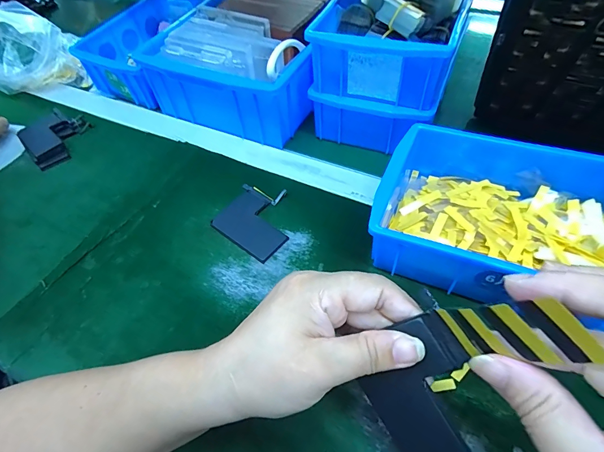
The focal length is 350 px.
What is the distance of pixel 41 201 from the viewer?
0.39 m

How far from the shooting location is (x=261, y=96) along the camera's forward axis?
1.257 ft

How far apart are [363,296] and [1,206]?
0.44 metres

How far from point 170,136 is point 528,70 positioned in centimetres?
38.4

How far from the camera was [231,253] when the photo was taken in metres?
0.34

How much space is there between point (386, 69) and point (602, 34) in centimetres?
15.0

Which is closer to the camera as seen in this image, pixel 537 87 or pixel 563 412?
pixel 563 412

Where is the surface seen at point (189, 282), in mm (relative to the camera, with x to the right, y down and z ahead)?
(-104, 53, 316)

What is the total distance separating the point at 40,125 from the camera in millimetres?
464

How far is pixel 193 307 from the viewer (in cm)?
30.3

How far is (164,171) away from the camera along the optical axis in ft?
1.36

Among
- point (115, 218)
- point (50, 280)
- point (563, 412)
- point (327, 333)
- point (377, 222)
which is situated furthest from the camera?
point (115, 218)

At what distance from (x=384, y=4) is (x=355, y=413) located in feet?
1.17

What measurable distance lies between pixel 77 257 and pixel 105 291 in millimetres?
57

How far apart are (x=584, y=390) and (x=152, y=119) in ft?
1.65

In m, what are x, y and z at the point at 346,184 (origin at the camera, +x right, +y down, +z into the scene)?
(0.047, -0.043, 0.389)

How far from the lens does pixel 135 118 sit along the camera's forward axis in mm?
489

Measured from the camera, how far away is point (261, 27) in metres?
0.46

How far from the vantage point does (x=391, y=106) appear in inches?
14.30

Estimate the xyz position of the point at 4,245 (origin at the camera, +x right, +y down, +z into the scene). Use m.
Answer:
(-0.316, 0.021, 0.356)

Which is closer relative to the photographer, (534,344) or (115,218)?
(534,344)

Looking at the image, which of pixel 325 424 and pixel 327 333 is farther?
pixel 325 424

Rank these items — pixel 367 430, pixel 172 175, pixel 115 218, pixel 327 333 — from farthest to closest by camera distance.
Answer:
pixel 172 175
pixel 115 218
pixel 367 430
pixel 327 333
